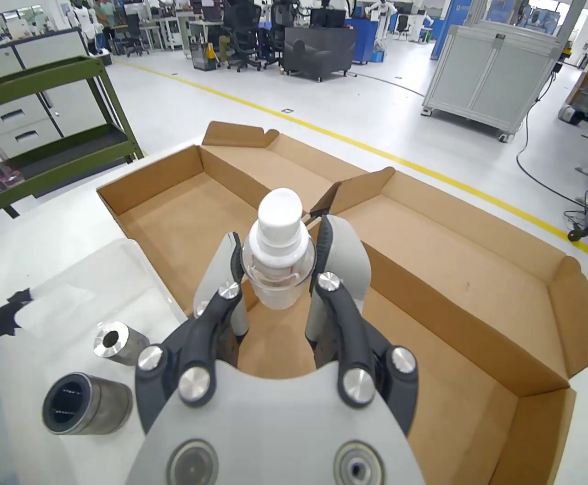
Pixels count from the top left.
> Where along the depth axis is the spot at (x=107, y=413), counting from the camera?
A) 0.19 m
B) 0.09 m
A
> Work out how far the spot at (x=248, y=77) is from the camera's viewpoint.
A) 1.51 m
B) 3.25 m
B
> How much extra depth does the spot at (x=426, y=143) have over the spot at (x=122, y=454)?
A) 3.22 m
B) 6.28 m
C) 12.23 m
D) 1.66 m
D
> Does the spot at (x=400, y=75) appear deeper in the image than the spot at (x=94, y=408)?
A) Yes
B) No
A
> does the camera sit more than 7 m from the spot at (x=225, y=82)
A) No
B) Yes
A
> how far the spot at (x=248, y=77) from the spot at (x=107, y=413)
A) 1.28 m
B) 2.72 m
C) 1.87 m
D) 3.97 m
D
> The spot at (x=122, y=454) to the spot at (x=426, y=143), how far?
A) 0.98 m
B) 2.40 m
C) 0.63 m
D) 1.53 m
B
